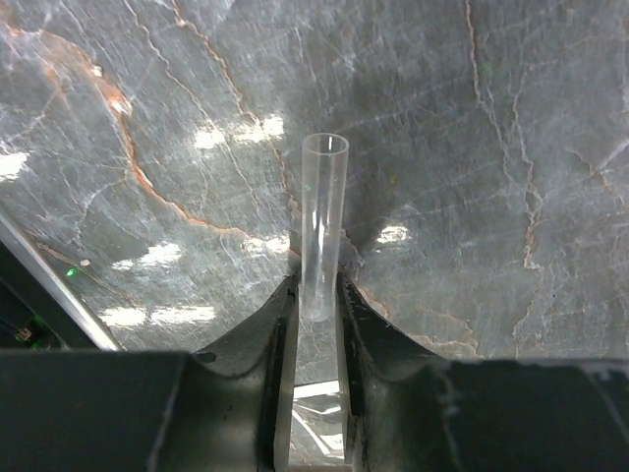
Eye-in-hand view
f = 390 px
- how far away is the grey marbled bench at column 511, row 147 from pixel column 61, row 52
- ~12.7 cm.
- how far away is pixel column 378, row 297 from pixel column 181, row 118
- ~9.7 cm.
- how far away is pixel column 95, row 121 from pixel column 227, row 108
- ~4.2 cm.
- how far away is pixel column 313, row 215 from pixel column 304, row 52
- ~5.1 cm.
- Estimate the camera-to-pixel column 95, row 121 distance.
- ~11.5 cm.
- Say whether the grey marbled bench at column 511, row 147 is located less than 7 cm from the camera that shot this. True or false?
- False.
